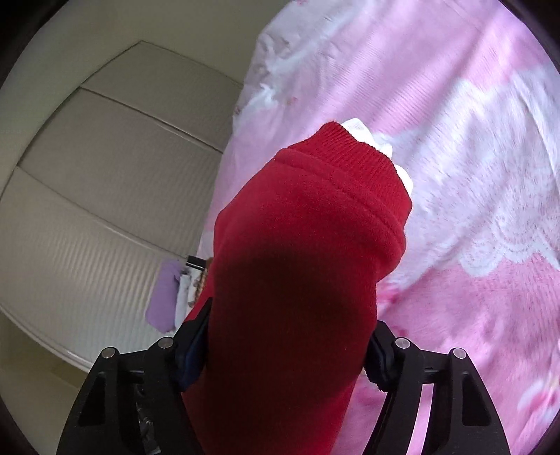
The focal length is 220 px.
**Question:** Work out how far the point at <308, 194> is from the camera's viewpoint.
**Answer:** 8.2 centimetres.

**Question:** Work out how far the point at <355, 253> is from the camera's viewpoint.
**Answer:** 8.0 centimetres.

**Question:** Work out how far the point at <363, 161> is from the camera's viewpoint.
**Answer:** 9.0 centimetres.

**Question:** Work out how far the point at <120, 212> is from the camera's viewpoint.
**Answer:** 104.1 centimetres.

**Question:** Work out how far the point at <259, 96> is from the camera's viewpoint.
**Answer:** 49.1 centimetres.

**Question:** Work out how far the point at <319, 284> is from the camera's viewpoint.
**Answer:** 7.5 centimetres.

